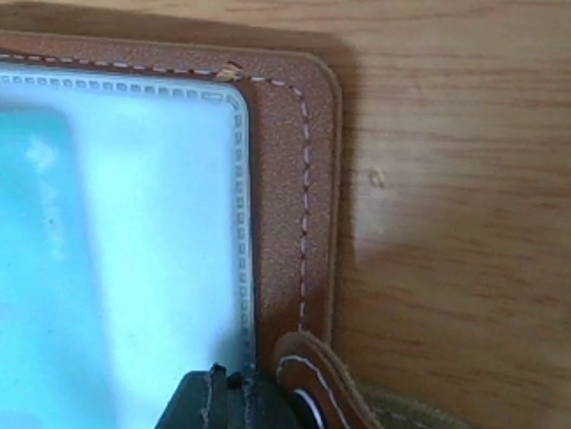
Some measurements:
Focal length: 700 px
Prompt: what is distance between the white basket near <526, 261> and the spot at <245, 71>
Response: not in view

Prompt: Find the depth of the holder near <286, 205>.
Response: 8.4 cm

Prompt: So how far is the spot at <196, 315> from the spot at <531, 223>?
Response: 4.3 cm

